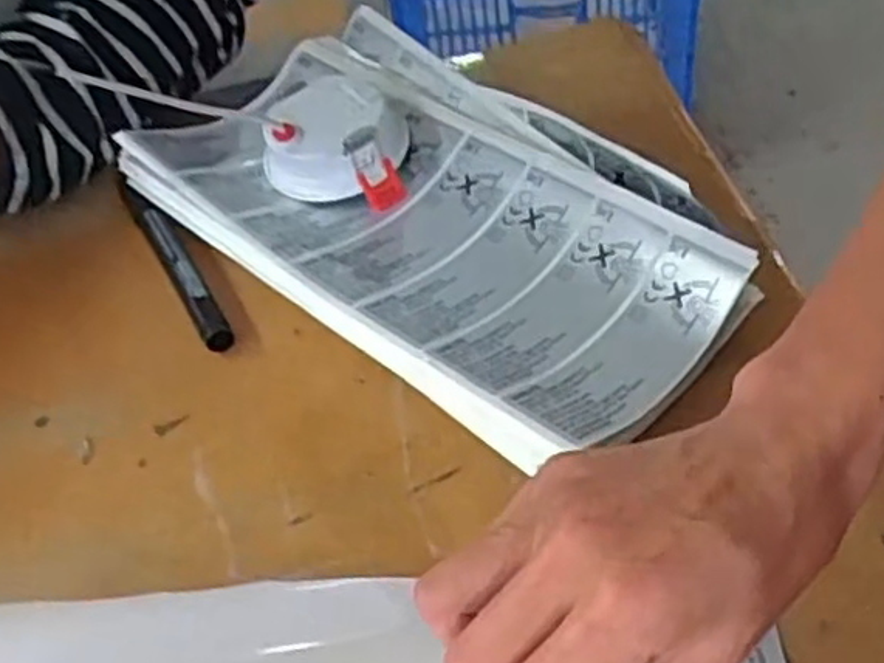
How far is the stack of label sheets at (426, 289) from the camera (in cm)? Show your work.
Edges: (122, 137), (750, 309)
True span across the line of sight ≈ 30.6 cm
Span in the image = √((750 − 122)² + (309 − 137)²) = 651 px
Focal length ≈ 1010 px
Depth = focal length × true span ÷ span in the image = 1010 × 30.6 ÷ 651 = 47.5 cm
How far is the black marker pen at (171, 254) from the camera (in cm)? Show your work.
Edges: (123, 179), (222, 354)
True span across the line of sight ≈ 9.8 cm
Span in the image = √((222 − 123)² + (354 − 179)²) = 201 px
Depth = focal length × true span ÷ span in the image = 1010 × 9.8 ÷ 201 = 49.2 cm
